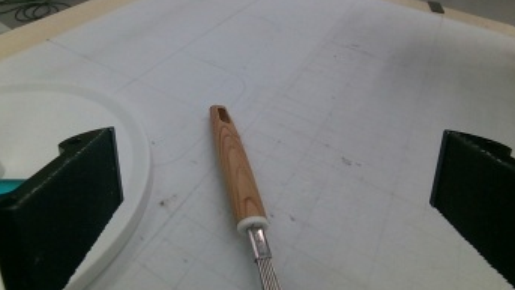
> What would you say the width of the handle seen at [246, 203] is?
0.7 in
> Give the depth of the handle seen at [246, 203] relative to the camera.
[A] 2.9 in [B] 4.8 in [C] 8.0 in
C
